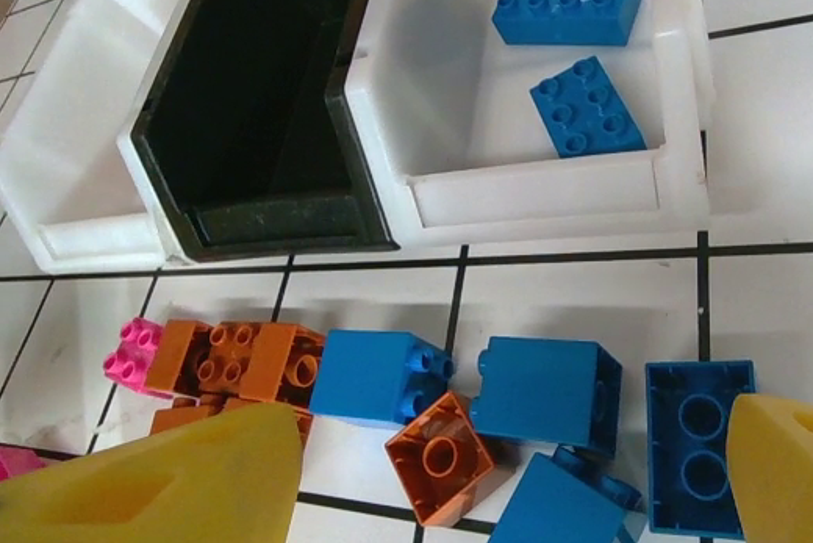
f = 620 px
If the end effector travels 50 millimetres straight along where it's pointed, does it stop short of the blue lego near 690,395? Yes or no?
Yes.
How far must I translate sideways so my jaws align with the blue lego near 690,395? [mm] A rough figure will do.
57 millimetres to the right.
In which lateral direction, left or right, does the black bin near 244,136 sit relative to the gripper?
Left.
How far do I shift left or right to line up with the orange-brown lego near 446,465? [mm] A rough figure will do.
20 millimetres to the left.
Operator question: is the blue brick near 380,377 to the gripper's left in this view? Yes or no?
Yes.
I'd like the distance from the camera to the orange-brown lego near 446,465. [mm] A rough figure will do.
213 millimetres.
